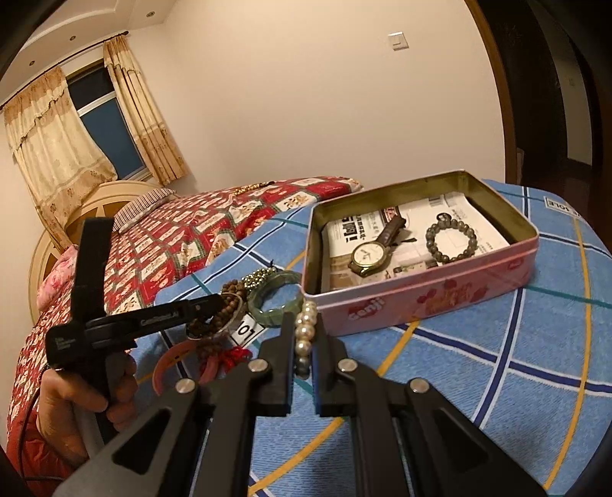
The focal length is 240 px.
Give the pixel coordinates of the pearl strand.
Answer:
(306,330)

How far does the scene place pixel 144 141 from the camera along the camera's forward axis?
1598 millimetres

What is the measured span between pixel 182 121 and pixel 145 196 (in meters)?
0.916

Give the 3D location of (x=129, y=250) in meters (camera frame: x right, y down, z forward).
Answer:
(-0.741, -0.047, 0.827)

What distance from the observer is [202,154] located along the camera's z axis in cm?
207.0

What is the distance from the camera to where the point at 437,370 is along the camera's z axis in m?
0.123

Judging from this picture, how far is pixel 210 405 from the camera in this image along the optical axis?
0.064 meters

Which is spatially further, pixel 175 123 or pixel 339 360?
pixel 175 123

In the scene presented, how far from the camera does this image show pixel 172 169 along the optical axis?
184.6 cm

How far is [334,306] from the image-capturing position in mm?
159

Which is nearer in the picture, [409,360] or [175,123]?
[409,360]

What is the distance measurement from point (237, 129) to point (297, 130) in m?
0.658

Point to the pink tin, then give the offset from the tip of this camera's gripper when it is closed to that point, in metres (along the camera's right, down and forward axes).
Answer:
(432,293), offset (0.092, -0.014, 0.014)

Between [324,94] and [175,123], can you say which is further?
[175,123]

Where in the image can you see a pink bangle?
(165, 362)

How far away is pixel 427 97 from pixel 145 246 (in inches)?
56.09

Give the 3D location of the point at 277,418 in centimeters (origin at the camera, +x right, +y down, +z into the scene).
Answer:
(-1.5, 10.9, 13.6)

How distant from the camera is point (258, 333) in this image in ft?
0.693

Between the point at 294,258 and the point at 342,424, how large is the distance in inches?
7.85

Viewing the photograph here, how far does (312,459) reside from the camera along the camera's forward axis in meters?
0.105
